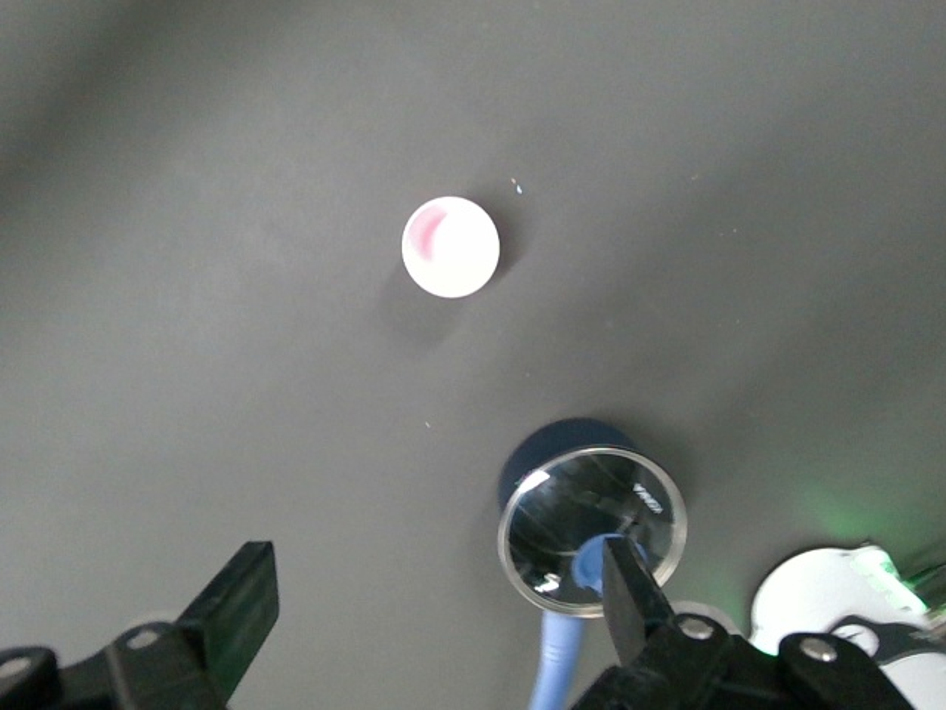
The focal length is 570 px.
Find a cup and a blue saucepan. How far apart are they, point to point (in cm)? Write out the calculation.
Cup: at (451, 247), depth ≈ 49.3 cm
Blue saucepan: at (591, 511), depth ≈ 51.8 cm
Gap in the image plane ≈ 26.5 cm
Depth gap = 51.8 - 49.3 = 2.5 cm
Straight-line distance = √(gap in the image plane² + depth gap²) = √(26.5² + 2.5²) = 26.6 cm
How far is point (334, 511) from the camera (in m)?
0.579
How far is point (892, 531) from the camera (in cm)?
63.4
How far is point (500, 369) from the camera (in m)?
0.554
